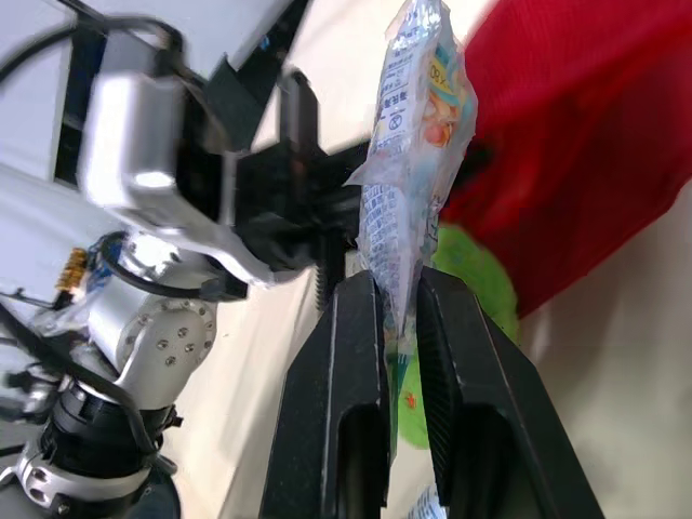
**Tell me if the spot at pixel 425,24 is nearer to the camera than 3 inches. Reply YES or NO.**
NO.

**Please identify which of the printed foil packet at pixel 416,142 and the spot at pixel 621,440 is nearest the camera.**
The printed foil packet at pixel 416,142.

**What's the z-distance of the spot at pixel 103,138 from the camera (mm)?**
Approx. 128 millimeters.

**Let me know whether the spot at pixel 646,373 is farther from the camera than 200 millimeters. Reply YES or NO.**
NO.

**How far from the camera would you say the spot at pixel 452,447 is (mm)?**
Approx. 63 millimeters.

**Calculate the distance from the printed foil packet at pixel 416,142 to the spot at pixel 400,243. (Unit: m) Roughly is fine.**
Approx. 0.03 meters.

